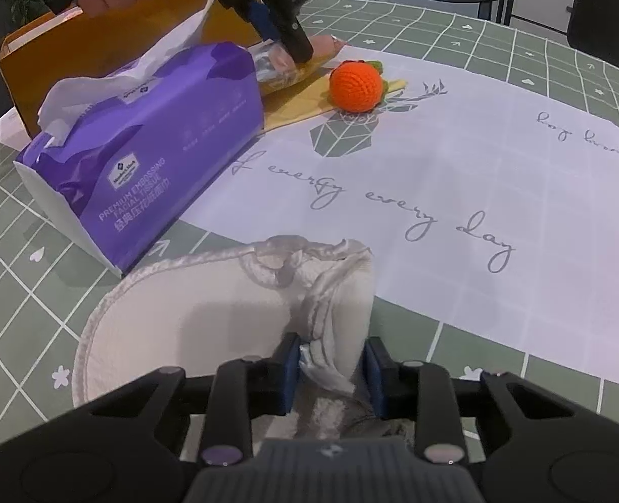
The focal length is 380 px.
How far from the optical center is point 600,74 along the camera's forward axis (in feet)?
1.218

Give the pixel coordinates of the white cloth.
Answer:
(219, 310)

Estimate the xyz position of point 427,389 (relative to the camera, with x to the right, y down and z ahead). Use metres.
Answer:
(0.026, 0.031, 0.078)

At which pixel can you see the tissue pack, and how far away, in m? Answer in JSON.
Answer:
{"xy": [153, 138], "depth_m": 0.203}

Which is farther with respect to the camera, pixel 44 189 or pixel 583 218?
pixel 583 218

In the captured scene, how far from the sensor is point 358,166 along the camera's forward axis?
267 millimetres

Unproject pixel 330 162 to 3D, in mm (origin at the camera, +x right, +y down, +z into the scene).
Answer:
(15, -65, 273)

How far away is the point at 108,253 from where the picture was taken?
0.670 ft

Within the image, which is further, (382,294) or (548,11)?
(548,11)

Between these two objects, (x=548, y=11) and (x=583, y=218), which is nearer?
(x=583, y=218)

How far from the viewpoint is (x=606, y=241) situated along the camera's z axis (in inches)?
8.14

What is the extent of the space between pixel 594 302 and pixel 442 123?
0.194 metres

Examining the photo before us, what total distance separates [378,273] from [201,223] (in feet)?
0.401

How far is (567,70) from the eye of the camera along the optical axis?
0.373m

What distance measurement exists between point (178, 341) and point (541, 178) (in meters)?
0.273

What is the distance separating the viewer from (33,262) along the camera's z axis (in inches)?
9.54

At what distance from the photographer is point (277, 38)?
9.59 inches

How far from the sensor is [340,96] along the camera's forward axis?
0.935ft

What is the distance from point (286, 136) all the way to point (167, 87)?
11.7 cm
